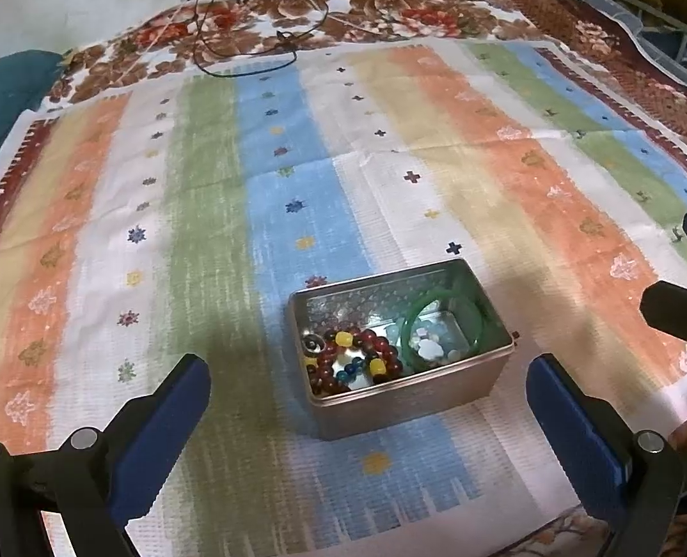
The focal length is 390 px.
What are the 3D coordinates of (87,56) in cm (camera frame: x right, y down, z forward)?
(-68.7, -56.2, 74.8)

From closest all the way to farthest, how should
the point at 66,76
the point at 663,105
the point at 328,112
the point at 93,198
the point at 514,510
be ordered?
the point at 514,510
the point at 93,198
the point at 328,112
the point at 663,105
the point at 66,76

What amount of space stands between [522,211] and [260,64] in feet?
1.943

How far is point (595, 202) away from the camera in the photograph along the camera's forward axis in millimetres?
436

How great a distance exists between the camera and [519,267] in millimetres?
370

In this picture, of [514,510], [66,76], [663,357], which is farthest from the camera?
[66,76]

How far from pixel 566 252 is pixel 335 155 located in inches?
12.19

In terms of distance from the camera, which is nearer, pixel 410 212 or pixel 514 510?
pixel 514 510

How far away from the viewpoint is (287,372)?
1.020ft

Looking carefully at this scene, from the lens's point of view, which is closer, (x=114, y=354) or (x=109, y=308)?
(x=114, y=354)

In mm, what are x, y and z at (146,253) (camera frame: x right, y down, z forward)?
(-218, -24, 394)

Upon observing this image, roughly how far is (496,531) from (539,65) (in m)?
0.905

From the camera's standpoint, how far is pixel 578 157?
0.498 metres

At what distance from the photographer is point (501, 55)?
2.434ft

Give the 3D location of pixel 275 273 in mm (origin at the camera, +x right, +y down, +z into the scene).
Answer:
(-66, -5, 380)

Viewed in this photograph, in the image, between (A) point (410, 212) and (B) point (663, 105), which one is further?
(B) point (663, 105)

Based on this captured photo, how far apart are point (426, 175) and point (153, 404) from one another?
0.433 m

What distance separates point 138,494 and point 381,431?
228 millimetres

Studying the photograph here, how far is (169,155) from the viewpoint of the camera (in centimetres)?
51.2

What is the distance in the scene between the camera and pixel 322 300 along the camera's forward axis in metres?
0.298

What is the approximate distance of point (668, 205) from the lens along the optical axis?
428 millimetres

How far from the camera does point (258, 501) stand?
23.9 centimetres

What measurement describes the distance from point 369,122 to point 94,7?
0.895 metres
